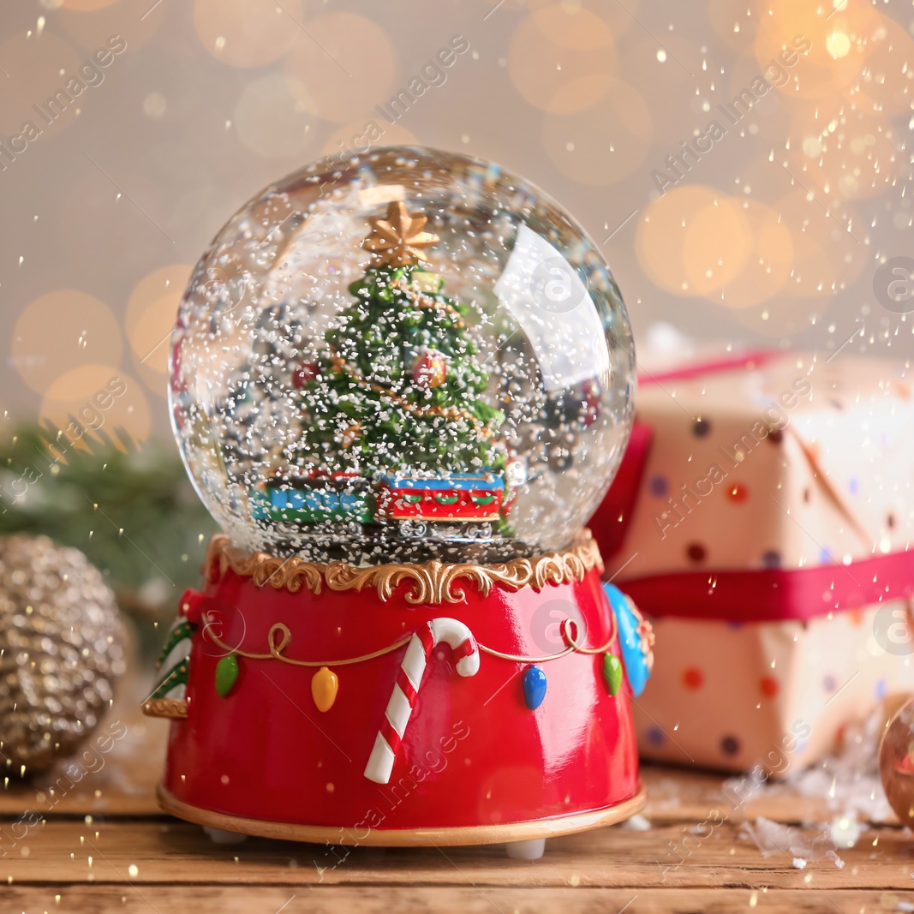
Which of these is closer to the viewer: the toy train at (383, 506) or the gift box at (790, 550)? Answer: Closer: the toy train
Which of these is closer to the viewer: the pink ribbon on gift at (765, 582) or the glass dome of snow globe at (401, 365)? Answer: Closer: the glass dome of snow globe
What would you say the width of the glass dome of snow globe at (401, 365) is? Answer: Probably around 3.9 in.
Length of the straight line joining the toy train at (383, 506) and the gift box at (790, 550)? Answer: 4.7 in or so.
